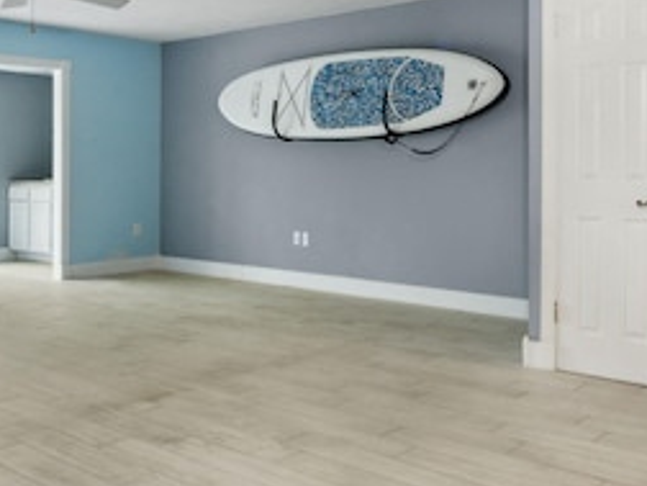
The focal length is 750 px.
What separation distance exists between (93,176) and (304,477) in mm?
5831

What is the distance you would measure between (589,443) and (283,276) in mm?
4553

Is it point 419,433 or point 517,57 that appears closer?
point 419,433

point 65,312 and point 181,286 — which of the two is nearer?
point 65,312

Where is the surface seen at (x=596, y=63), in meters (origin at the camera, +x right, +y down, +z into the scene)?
(1.45, -0.95, 3.78)

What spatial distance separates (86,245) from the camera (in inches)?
310

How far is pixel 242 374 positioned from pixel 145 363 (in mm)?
631

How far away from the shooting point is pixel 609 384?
12.4 ft

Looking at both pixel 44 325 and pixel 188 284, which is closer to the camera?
pixel 44 325

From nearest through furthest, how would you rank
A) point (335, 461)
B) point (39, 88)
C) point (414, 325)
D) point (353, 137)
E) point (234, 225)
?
1. point (335, 461)
2. point (414, 325)
3. point (353, 137)
4. point (234, 225)
5. point (39, 88)

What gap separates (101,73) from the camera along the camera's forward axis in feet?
25.8

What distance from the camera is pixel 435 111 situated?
18.8 feet

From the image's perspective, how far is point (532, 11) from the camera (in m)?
4.01

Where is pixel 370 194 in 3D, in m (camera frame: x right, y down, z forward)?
(0.43, -0.44, 6.52)

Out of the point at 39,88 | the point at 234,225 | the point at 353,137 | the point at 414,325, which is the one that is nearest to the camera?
the point at 414,325

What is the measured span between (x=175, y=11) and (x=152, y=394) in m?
3.98

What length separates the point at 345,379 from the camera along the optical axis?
403cm

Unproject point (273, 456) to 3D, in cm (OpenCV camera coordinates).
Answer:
(-18, 81, 296)

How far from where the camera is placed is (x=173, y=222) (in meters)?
8.36

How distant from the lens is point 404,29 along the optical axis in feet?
20.3

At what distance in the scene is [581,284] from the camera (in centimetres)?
396

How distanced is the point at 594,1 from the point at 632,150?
0.82 meters

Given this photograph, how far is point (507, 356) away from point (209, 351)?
1.81m
